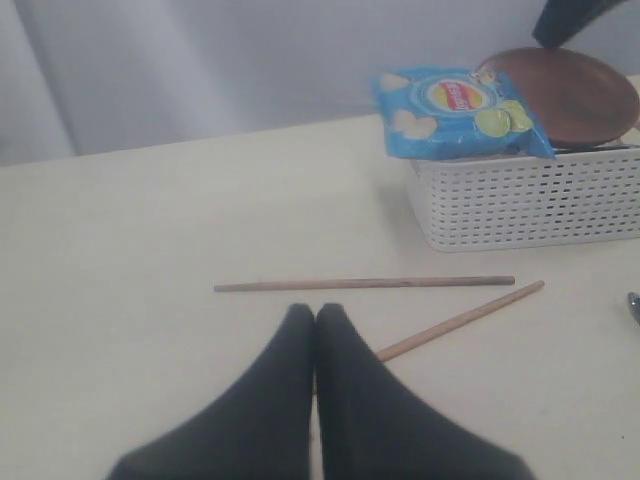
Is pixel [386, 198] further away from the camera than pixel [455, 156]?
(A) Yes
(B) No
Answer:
A
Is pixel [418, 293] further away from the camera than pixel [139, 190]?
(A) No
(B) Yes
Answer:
A
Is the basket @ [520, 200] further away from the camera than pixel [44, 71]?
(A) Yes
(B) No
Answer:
B
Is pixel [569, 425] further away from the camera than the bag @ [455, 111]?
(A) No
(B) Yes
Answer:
A
